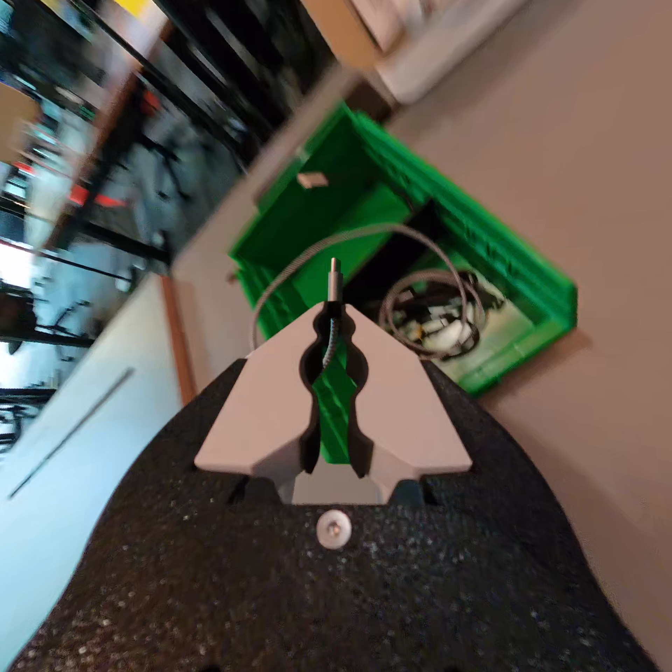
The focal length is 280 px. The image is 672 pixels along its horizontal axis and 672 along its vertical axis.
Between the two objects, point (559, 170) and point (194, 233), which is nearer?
point (559, 170)

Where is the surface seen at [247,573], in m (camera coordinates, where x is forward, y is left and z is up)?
(0.045, 0.014, -0.038)

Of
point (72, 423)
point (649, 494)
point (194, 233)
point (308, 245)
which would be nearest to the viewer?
point (649, 494)

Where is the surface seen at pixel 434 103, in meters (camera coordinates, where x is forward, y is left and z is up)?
(0.347, -0.121, 0.286)

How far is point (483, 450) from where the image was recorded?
0.068 m

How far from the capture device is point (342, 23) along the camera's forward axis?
0.842 ft

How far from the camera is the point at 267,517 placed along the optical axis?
0.169 ft

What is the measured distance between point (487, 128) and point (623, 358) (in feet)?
0.870

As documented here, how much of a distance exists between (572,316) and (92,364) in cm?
98.4

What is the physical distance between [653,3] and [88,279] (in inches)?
169.63

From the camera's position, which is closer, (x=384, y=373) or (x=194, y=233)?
(x=384, y=373)

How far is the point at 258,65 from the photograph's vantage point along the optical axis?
1.739m

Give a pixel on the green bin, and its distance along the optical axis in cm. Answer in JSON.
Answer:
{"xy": [327, 211], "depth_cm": 37.3}

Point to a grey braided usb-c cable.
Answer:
(291,272)

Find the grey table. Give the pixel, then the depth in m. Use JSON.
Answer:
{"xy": [545, 182], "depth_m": 0.269}

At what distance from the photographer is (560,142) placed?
0.877ft

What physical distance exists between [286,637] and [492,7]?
53.2 cm

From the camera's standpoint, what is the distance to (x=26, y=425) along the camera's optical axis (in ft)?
10.648

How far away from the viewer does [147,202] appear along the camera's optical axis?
103.64 inches

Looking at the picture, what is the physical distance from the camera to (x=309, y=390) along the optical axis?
0.089 meters
